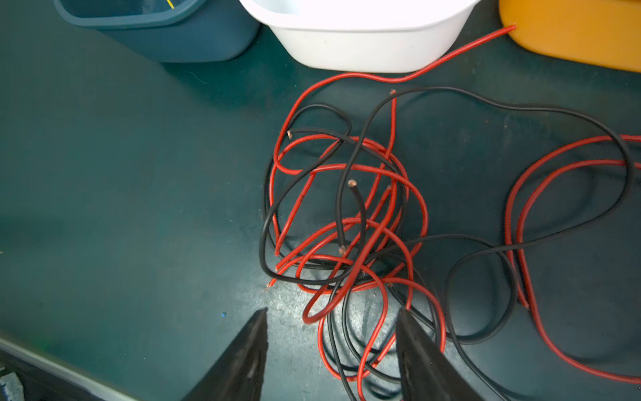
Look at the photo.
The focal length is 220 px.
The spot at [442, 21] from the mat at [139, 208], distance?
29.2 cm.
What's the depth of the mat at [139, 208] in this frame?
22.7 cm.
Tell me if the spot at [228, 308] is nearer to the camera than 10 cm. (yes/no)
No.
